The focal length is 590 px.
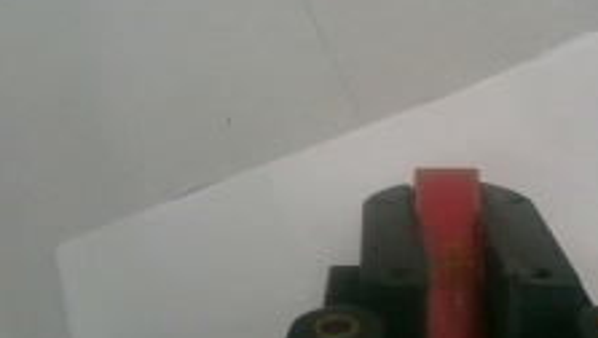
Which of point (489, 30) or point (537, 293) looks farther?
point (489, 30)

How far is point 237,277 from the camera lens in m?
0.139

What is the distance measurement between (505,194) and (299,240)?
0.056m

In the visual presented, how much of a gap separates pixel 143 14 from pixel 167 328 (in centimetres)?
9.8

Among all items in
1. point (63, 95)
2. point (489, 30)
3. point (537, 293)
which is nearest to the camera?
point (537, 293)

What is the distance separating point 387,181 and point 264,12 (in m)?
0.068

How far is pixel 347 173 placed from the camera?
0.146 metres

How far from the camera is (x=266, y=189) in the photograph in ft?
0.488

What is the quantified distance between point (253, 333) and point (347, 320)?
6.5 cm

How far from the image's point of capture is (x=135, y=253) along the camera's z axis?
149 millimetres

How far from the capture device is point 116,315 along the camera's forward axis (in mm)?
142

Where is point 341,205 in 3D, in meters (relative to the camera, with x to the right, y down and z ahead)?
(0.011, 0.009, 0.142)

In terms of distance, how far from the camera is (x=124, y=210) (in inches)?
6.15

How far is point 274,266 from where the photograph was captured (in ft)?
0.454

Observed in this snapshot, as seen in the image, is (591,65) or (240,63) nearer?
(591,65)

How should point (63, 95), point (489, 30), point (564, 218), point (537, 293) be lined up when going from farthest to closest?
point (63, 95), point (489, 30), point (564, 218), point (537, 293)

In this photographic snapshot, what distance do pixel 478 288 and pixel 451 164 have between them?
0.056 meters

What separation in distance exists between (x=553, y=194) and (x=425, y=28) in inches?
2.37

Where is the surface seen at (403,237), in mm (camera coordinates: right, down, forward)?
(16, 11, 88)

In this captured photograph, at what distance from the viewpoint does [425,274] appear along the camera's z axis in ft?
0.252

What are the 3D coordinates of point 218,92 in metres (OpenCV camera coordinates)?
(-0.021, -0.021, 0.167)

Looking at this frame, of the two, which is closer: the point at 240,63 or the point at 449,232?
the point at 449,232

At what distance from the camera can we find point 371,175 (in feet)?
0.471
